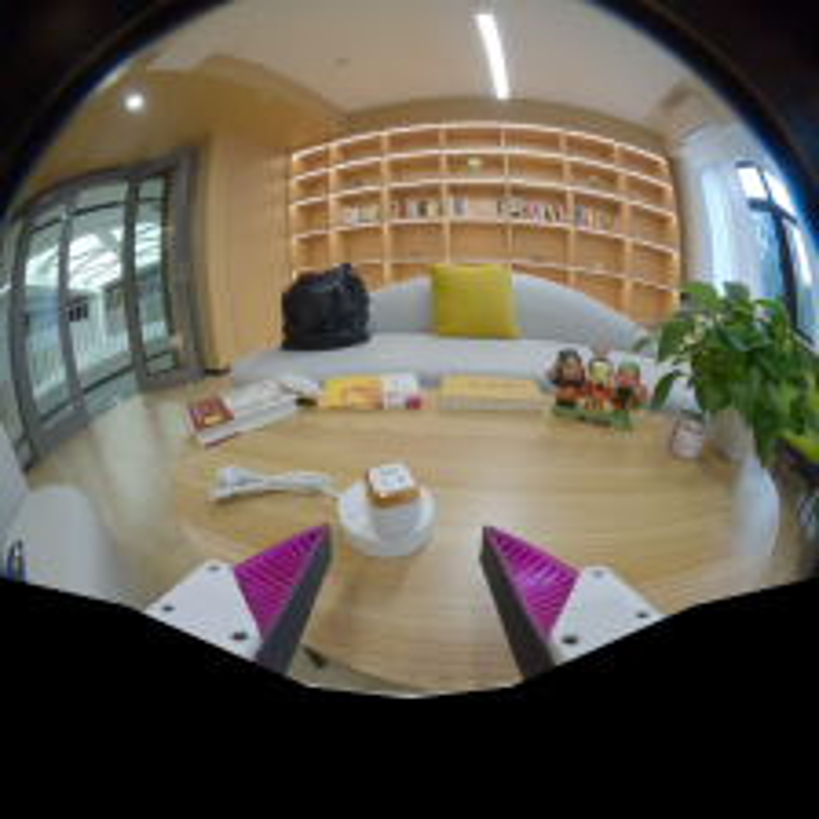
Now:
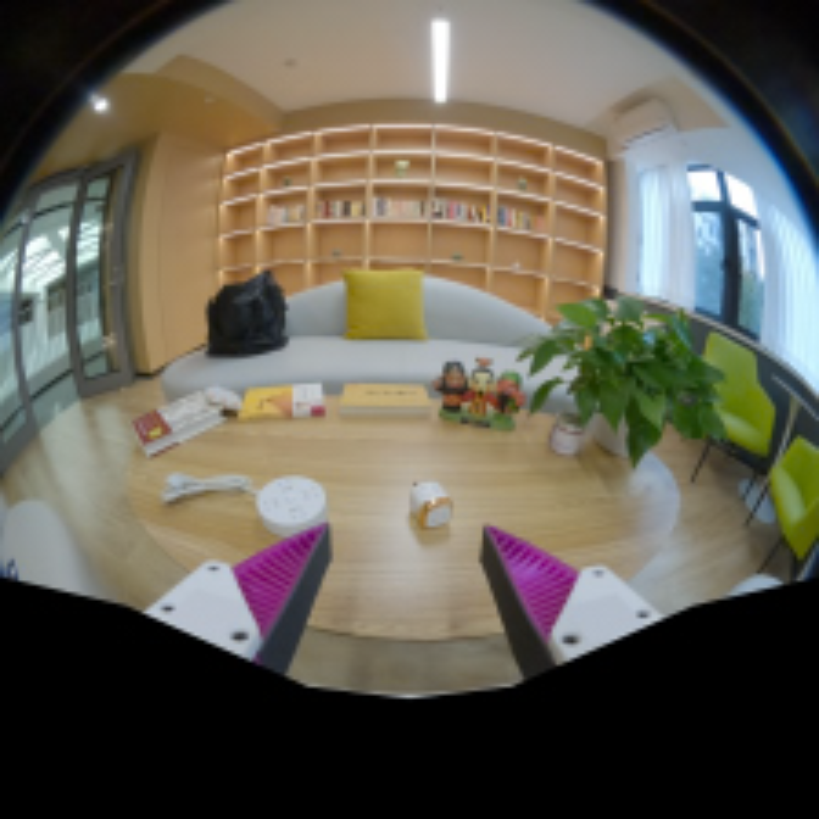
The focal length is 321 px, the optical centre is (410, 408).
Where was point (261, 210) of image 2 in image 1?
[334, 210]
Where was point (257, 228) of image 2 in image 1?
[331, 228]
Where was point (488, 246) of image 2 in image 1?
[568, 247]
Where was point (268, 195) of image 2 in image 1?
[341, 195]
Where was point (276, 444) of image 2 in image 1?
[362, 437]
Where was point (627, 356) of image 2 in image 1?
[744, 343]
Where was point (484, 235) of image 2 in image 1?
[564, 235]
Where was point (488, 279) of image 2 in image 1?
[571, 280]
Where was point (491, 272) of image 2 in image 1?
[574, 272]
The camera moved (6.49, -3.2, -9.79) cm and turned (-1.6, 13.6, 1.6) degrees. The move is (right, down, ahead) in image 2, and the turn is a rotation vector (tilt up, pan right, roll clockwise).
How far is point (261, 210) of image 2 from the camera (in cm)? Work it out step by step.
Match in image 1: (334, 210)
Lens distortion: too large to triangulate
Depth ≈ 233.3 cm
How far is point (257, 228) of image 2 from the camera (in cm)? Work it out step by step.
Match in image 1: (331, 228)
Lens distortion: too large to triangulate
Depth ≈ 240.2 cm
